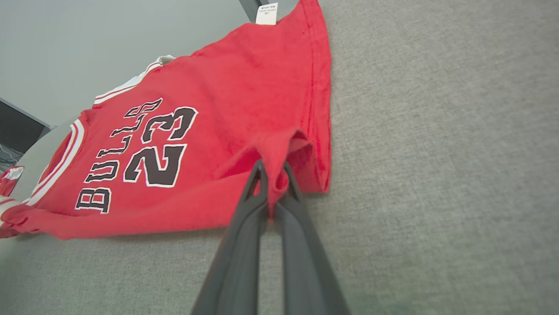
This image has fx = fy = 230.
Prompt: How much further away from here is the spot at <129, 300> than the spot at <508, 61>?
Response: around 2.4 centimeters

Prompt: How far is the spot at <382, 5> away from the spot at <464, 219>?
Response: around 20.2 centimeters

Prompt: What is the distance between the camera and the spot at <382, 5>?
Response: around 21.3 centimeters

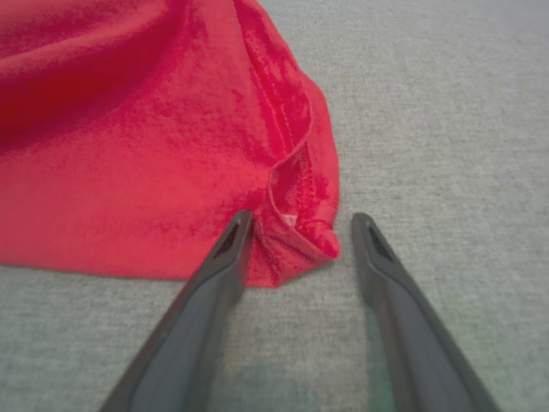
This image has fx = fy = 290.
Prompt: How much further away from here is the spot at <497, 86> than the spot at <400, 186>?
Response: around 3.0 centimeters

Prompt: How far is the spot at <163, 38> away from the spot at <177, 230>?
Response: around 7.8 centimeters

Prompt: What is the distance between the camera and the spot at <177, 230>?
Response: around 9.9 centimeters

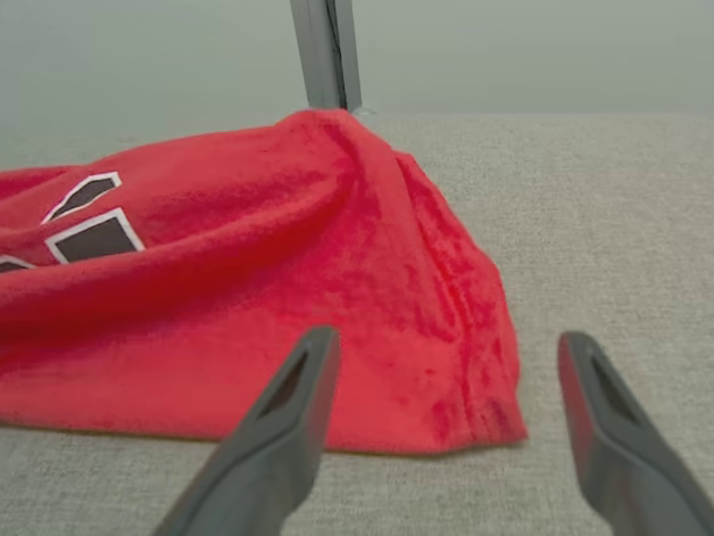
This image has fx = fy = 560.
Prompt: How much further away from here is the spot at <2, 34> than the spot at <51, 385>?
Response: around 49.5 centimeters

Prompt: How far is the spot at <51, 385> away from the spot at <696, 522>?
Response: around 19.5 centimeters

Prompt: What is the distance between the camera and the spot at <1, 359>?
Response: around 20.2 centimeters

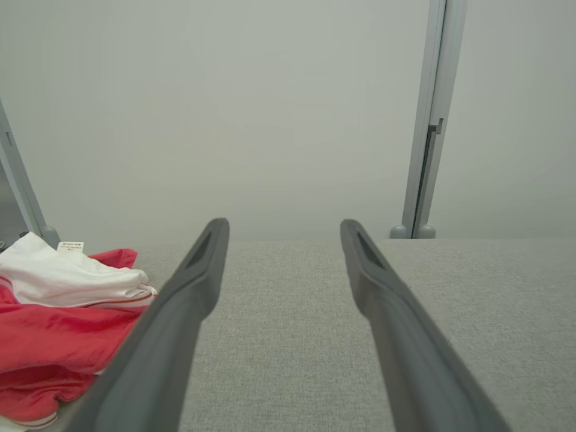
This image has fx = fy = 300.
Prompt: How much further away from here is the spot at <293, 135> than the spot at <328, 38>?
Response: around 9.0 centimeters

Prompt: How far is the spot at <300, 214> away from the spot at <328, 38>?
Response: around 39.5 centimeters

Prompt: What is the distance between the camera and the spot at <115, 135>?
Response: around 69.0 centimeters

